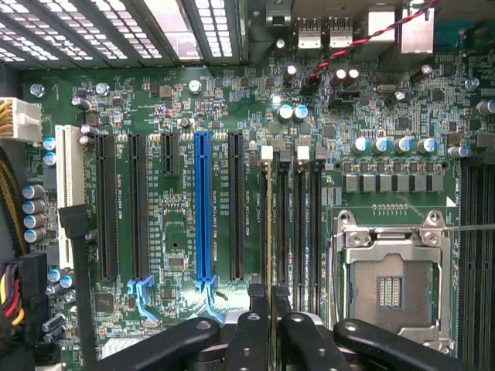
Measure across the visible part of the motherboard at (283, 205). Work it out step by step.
Physical size ~ 26.6 cm
Endpoints: (44, 215), (461, 199)
Apparent size = sqrt((461 - 44)**2 + (215 - 199)**2) = 417 px
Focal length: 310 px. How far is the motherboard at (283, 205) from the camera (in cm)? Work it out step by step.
Depth = focal length * physical size / apparent size = 310 * 26.6 / 417 = 19.8 cm
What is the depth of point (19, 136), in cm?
17.3
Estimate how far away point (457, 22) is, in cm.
17.2
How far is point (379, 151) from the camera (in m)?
0.184
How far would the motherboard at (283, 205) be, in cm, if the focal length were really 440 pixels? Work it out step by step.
Depth = focal length * physical size / apparent size = 440 * 26.6 / 417 = 28.1 cm
